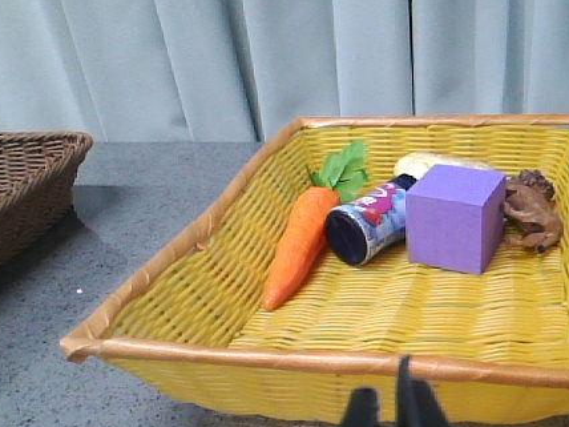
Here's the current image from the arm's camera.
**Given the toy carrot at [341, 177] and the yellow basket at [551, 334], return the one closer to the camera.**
the yellow basket

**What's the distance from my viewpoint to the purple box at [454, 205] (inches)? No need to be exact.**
18 in

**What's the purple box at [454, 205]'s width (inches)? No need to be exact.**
3 in

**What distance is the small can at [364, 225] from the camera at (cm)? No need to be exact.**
49 cm

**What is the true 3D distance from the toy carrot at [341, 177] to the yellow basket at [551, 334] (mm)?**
241 mm

